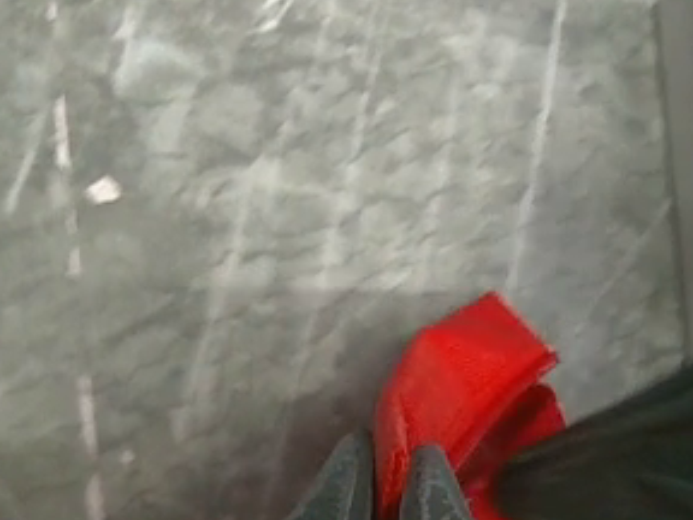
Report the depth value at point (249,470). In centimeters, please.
Approx. 23.7 centimeters.
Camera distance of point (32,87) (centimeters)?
Approx. 21.7 centimeters.
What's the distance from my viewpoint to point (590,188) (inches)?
Approx. 13.6 inches.
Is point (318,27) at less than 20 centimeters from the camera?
No.
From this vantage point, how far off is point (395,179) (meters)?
Approx. 0.284 meters.
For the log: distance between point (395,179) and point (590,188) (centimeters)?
Approx. 9.8 centimeters.
